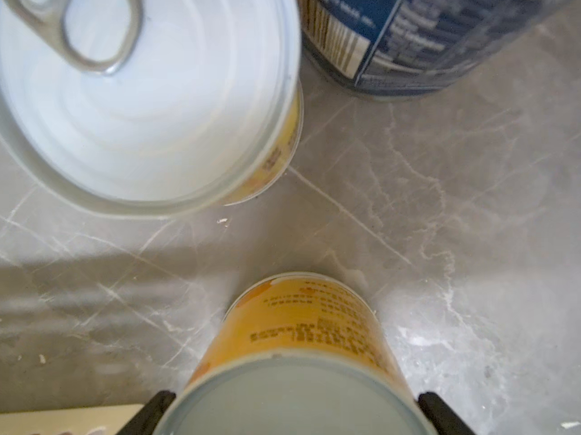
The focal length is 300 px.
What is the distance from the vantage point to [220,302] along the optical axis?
5.60 inches

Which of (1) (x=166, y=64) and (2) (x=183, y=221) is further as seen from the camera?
(2) (x=183, y=221)

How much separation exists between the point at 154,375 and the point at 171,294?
41mm

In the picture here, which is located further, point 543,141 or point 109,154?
point 543,141

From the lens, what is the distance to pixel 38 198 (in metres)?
0.140

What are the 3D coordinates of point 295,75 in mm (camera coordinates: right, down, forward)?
(1, -30, 72)

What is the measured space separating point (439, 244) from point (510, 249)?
0.105 feet

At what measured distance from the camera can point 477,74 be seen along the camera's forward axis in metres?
0.129

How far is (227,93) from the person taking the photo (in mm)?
73

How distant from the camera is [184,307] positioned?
0.470ft

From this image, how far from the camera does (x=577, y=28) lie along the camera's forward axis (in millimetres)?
127

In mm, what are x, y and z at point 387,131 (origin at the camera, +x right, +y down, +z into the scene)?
(42, -34, 133)

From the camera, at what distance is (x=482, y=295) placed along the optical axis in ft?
0.454

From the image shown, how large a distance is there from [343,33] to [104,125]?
0.069 metres

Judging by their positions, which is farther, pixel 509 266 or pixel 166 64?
pixel 509 266

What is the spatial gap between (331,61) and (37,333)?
0.178 meters

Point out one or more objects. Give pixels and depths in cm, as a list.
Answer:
- blue can (434, 25): 7.0 cm

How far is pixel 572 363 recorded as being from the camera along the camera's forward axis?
14.1 cm
